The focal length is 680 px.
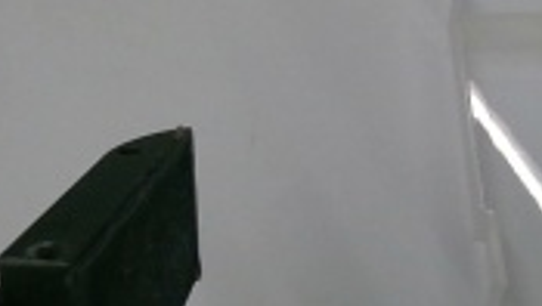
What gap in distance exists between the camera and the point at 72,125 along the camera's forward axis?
244 mm

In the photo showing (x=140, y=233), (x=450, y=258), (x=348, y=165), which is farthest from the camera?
(x=348, y=165)

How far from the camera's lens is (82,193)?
8.2 cm

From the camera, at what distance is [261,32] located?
0.256m

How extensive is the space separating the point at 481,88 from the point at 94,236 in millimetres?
188

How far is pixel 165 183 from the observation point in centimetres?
8.9

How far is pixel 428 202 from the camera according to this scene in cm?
21.3

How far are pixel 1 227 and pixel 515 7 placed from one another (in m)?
0.197

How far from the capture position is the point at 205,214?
0.722ft

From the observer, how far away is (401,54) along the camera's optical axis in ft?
0.800

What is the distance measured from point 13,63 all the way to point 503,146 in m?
0.180

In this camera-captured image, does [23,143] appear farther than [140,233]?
Yes

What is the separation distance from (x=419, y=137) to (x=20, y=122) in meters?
0.139

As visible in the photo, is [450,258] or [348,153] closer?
[450,258]

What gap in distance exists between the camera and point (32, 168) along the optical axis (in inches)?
9.32

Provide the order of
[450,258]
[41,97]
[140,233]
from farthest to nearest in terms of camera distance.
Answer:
[41,97] > [450,258] > [140,233]

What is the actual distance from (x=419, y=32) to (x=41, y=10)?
14.7 cm

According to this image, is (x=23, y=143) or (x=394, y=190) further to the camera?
(x=23, y=143)

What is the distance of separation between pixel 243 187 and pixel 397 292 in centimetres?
6.1

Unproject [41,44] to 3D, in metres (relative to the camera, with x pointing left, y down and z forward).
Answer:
(0.085, -0.041, 0.265)

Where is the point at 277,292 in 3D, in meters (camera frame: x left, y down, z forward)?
(-0.003, 0.041, 0.204)

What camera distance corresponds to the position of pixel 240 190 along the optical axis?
22.3cm

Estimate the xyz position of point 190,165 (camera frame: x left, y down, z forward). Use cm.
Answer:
(1.1, 0.2, 9.7)
